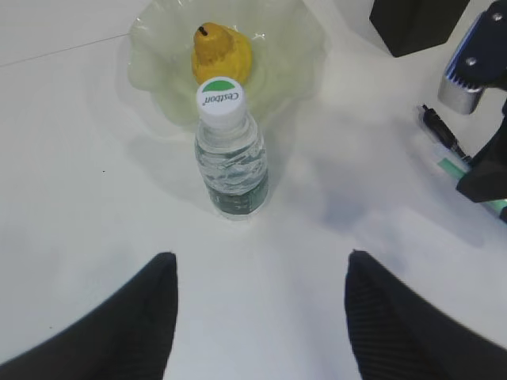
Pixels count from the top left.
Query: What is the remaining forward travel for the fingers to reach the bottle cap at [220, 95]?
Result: Approximately 15.0 centimetres.
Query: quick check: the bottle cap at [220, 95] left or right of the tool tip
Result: Left.
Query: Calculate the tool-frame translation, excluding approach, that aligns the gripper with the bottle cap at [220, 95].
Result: Left by 2.5 centimetres, up by 3.2 centimetres.
